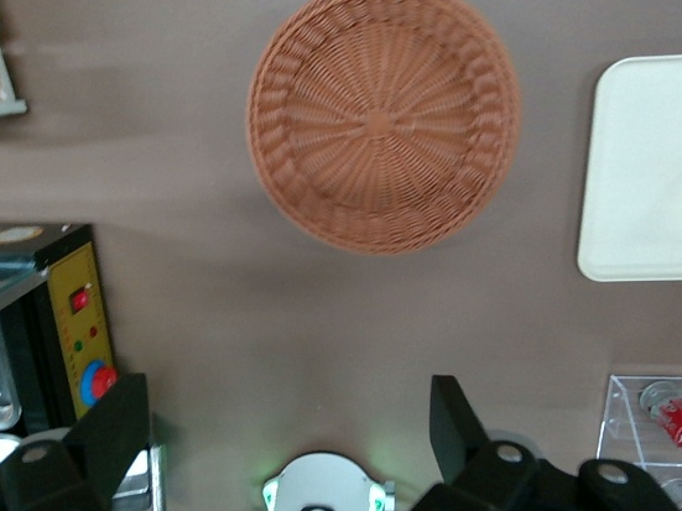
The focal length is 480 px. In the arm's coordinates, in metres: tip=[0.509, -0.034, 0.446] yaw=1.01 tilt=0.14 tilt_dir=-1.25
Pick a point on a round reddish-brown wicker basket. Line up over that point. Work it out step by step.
Round reddish-brown wicker basket: at (384, 103)
Spot straight below the gripper: (349, 173)
Error right in the image ≈ 0.041 m
Error up in the image ≈ 0.082 m
Image right, in the arm's axes = (cos(yaw), sin(yaw)) = (cos(1.01), sin(1.01)) = (0.532, 0.847)
Image up, in the arm's axes = (-sin(yaw), cos(yaw)) = (-0.847, 0.532)
Move = error right · image right + error up · image up = 0.041 · (0.532, 0.847) + 0.082 · (-0.847, 0.532) = (-0.048, 0.078) m
Goal = tip + move = (0.509, -0.034) + (-0.048, 0.078) = (0.461, 0.044) m
Length of the move = √((-0.048)² + 0.078²) = 0.092 m
Lined up to begin with (within 0.02 m)? 0.092 ≥ 0.02, so no
